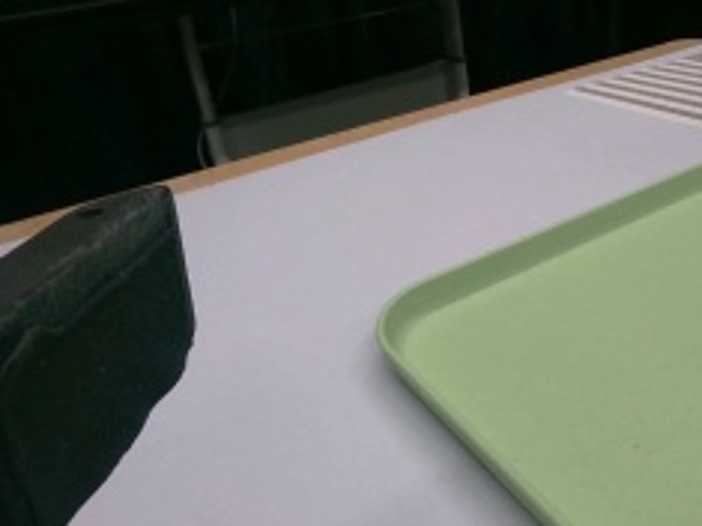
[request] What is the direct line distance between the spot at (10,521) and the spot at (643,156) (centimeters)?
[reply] 40
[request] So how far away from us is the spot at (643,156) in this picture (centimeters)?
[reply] 39
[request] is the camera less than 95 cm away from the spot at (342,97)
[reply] no
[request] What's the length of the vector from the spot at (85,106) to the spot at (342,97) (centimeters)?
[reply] 68
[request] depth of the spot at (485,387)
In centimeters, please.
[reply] 23
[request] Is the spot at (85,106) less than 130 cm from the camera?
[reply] no
